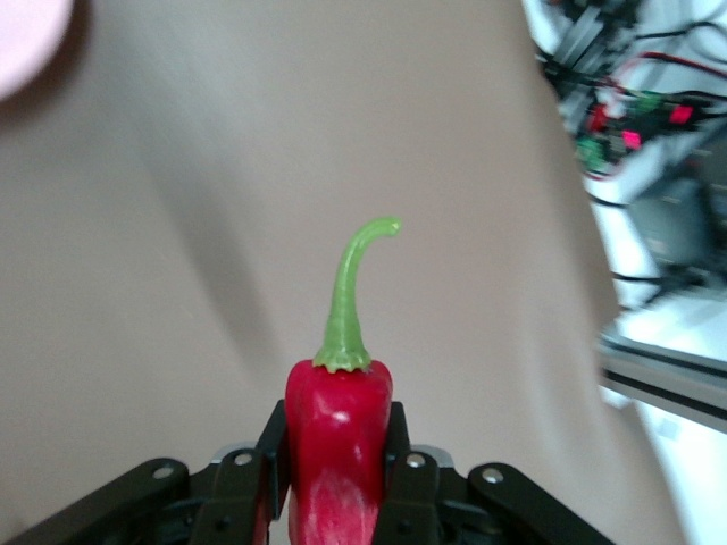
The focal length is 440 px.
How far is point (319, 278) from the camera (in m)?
0.362
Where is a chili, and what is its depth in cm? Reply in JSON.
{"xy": [339, 409], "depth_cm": 12.7}
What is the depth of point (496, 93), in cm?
39.4
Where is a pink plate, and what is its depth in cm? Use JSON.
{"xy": [23, 35], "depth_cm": 29.0}
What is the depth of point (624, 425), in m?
0.445
